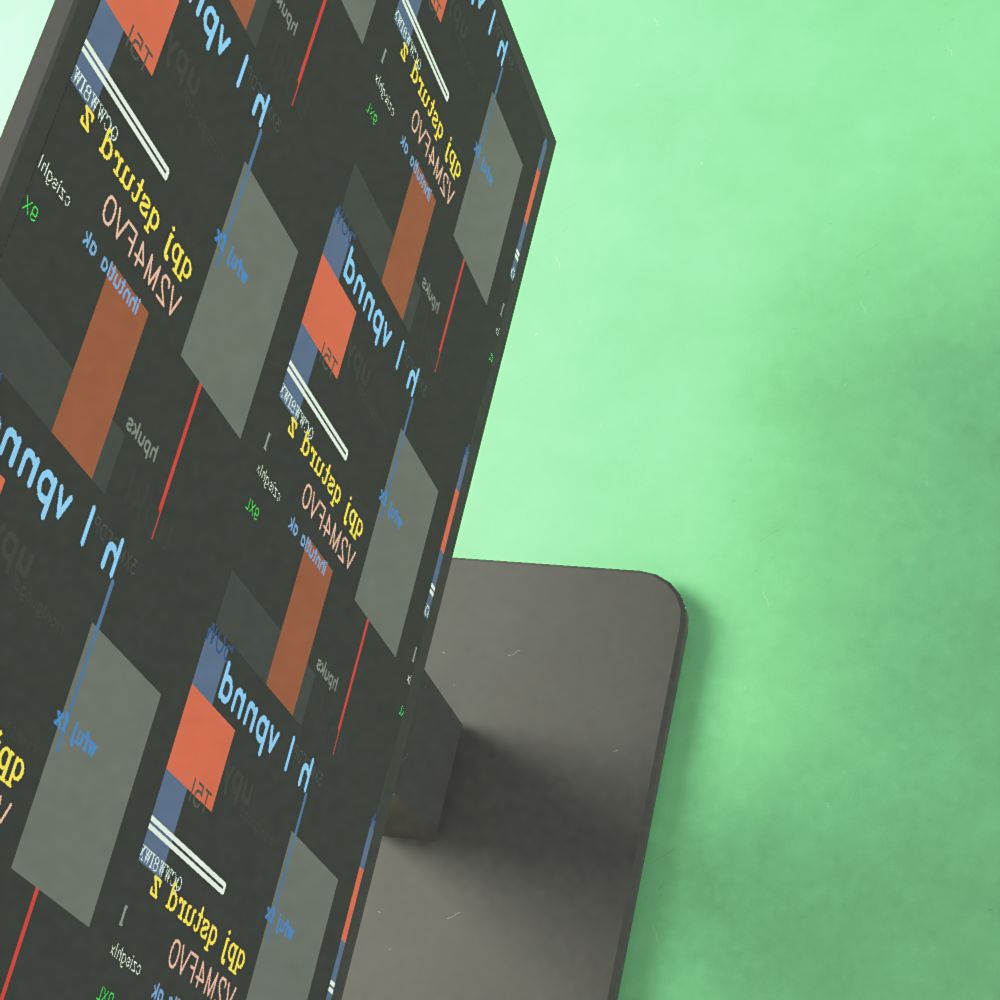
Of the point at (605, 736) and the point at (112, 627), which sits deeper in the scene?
the point at (605, 736)
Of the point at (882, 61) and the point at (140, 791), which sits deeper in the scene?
the point at (882, 61)
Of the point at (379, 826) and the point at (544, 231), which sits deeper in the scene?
the point at (544, 231)
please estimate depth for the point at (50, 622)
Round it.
0.59 m
